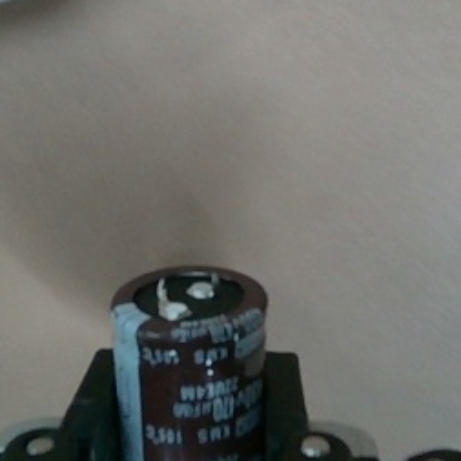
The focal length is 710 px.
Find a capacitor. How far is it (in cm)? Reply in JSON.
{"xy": [190, 323], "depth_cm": 13.3}
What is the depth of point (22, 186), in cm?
18.2
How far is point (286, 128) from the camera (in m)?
0.178
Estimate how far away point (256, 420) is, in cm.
13.9
